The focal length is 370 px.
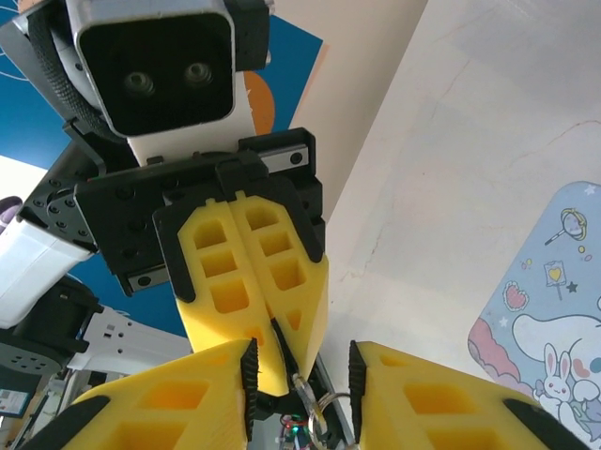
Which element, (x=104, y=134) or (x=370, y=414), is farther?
(x=104, y=134)

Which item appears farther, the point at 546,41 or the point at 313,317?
the point at 546,41

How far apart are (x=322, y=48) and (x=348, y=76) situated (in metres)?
0.074

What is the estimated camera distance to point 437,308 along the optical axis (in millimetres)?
393

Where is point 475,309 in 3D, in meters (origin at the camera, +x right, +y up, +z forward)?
(0.167, -0.080, 0.346)

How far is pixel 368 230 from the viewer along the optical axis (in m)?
0.582

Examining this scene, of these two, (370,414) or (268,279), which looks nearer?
(370,414)

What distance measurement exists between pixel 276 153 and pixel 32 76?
13.1 cm

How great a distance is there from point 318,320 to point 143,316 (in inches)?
30.05

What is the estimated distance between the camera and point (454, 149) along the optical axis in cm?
44.9

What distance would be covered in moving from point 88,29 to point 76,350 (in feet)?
1.306

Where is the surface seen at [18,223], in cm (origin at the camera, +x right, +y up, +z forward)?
(-19.3, 0.1, 25.1)

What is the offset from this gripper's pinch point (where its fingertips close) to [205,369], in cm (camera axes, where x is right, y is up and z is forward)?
(-2.0, 0.5, -2.0)

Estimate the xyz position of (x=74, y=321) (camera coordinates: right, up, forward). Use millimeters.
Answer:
(-246, -106, 402)

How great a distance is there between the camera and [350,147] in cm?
77.9

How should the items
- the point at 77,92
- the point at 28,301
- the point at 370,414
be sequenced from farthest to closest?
1. the point at 28,301
2. the point at 77,92
3. the point at 370,414

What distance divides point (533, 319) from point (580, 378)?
1.48 inches

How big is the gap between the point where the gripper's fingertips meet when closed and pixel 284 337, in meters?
0.016

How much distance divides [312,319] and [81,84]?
160mm

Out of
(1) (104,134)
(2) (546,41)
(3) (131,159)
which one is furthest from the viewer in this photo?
(2) (546,41)

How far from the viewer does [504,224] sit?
0.346 metres

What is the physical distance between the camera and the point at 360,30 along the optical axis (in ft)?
2.324

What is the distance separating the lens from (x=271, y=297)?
11.6 cm

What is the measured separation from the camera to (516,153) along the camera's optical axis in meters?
0.360

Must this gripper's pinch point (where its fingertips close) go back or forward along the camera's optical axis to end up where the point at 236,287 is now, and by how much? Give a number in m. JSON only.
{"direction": "forward", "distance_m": 0.023}

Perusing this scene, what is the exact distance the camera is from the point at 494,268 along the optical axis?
34.1 cm

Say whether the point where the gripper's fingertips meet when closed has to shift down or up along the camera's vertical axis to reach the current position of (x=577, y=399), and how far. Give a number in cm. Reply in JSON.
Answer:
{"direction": "down", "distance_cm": 5.3}
